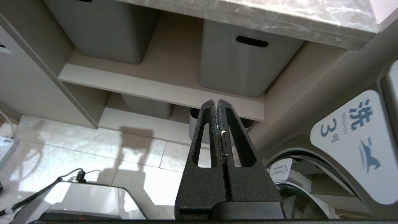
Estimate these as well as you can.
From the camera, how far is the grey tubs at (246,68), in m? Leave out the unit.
0.573

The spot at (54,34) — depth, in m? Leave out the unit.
0.630

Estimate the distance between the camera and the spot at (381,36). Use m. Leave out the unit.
0.290

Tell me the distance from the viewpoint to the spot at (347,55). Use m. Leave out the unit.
0.332

